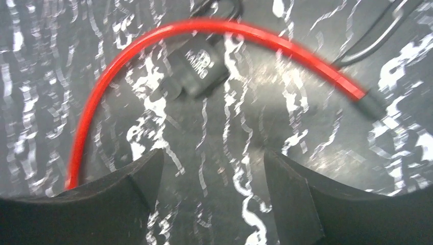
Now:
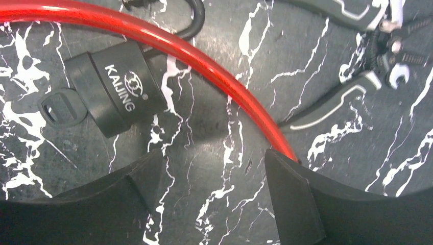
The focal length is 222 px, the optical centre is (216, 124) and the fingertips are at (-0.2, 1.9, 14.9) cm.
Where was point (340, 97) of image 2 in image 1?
[393, 13]
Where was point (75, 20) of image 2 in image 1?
[169, 34]
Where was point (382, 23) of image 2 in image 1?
out of view
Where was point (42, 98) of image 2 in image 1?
[160, 86]
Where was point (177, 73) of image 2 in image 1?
[234, 49]
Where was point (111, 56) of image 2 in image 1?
[187, 46]
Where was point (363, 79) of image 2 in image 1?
out of view
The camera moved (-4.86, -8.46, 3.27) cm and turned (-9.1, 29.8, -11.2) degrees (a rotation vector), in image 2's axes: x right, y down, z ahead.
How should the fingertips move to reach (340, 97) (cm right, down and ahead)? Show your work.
Same point in image 1: (393, 13)
Lens distortion: small
Without the rotation = (393, 13) rotated by (9.1, -29.8, 11.2) degrees = (274, 20)
Shift in y = 20 - 97 = -77 px
Pixels from centre = 20 - 124 = -104 px
Depth = (focal length * move down - pixels from centre * move ahead) / shift = (222 * (-8.46) - (-104) * 3.27) / (-77) = (-1878.12 - (-340.08)) / (-77) = -1538.04 / (-77) = 20.0 cm
Right of the camera = (x - centre x) * depth / focal length = (340 - 216) * 20.0 / 222 = 11.2 cm
Down from the camera = (y - centre y) * depth / focal length = (97 - 124) * 20.0 / 222 = -2.4 cm
Offset = (right, down, depth) - fingertips = (11.2, -2.4, 20.0) - (-0.2, 1.9, 14.9) = (11.4, -4.3, 5.1) cm
Is that point where the fingertips would close? no
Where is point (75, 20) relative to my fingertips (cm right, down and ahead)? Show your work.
Same point in image 1: (169, 34)
Lens distortion: small
Without the rotation = (169, 34) rotated by (9.1, -29.8, 11.2) degrees = (39, -71)
Shift in y = -71 - 20 = -91 px
Pixels from centre = -71 - 124 = -195 px
Depth = (focal length * move down - pixels from centre * move ahead) / shift = (222 * (-8.46) - (-195) * 3.27) / (-91) = (-1878.12 - (-637.65)) / (-91) = -1240.47 / (-91) = 13.6 cm
Right of the camera ~ -8.8 cm
Down from the camera ~ -6.5 cm
Offset = (right, down, depth) - fingertips = (-8.8, -6.5, 13.6) - (-0.2, 1.9, 14.9) = (-8.6, -8.4, -1.3) cm
Is that point where the fingertips would close? no
